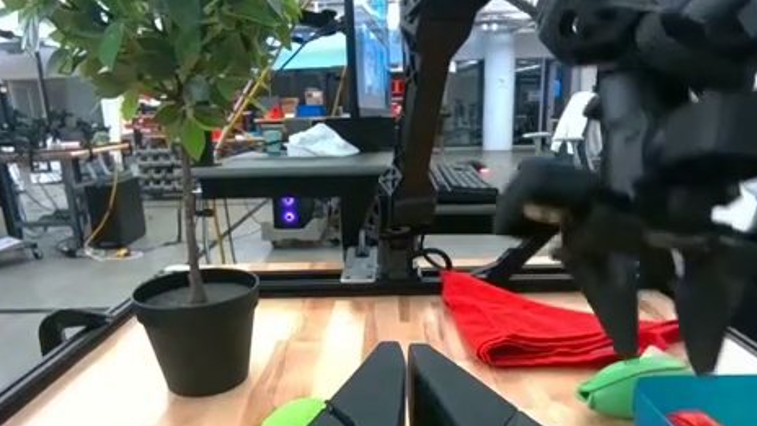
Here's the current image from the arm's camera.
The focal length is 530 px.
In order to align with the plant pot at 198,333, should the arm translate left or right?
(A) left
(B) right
(A) left

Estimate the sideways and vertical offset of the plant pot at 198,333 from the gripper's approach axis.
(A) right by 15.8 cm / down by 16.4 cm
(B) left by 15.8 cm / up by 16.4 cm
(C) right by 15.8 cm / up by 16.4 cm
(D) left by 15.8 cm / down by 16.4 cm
(D) left by 15.8 cm / down by 16.4 cm

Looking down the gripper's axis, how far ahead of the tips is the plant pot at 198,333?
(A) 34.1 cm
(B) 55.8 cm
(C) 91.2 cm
(A) 34.1 cm

